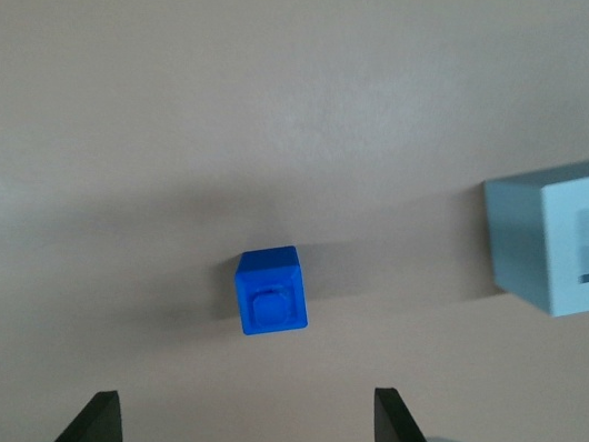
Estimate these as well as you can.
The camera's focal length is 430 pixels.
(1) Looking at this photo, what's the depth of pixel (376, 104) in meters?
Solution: 0.347 m
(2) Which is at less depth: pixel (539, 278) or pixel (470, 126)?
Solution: Pixel (539, 278)
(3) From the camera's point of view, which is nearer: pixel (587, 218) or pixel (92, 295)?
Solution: Pixel (587, 218)
